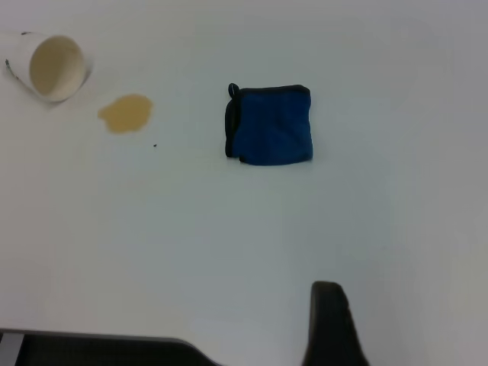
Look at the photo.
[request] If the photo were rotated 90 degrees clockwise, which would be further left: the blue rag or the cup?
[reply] the blue rag
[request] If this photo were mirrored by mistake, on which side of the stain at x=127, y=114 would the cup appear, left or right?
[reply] right
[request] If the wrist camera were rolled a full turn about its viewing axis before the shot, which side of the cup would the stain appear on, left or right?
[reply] right
